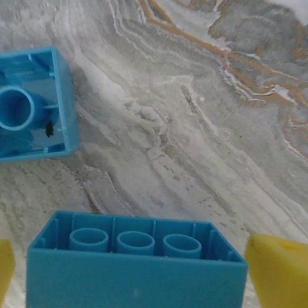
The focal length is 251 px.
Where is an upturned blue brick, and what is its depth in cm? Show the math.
Position in the image: (136, 283)
Edge pixels: (27, 259), (244, 259)
Size in the image = 244 − 27 = 217 px
Physical size ≈ 6.3 cm
Depth = focal length × physical size ÷ size in the image = 251 × 6.3 ÷ 217 = 7.3 cm
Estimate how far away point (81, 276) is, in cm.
7.0
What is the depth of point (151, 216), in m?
0.101
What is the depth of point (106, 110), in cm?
9.7
